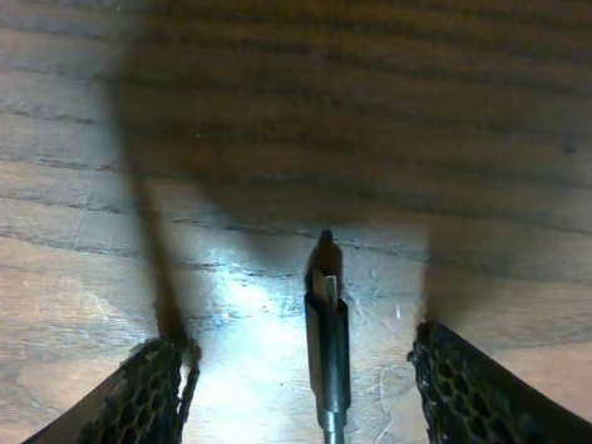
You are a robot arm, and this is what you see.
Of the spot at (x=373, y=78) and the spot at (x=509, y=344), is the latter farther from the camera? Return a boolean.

true

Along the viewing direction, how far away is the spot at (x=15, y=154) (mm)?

about 72 mm

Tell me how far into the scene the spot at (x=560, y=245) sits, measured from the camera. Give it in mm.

about 83 mm

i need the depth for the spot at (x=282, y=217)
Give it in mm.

about 80 mm

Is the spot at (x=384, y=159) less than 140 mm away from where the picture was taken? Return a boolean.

true

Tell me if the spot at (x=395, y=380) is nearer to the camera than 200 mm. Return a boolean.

true

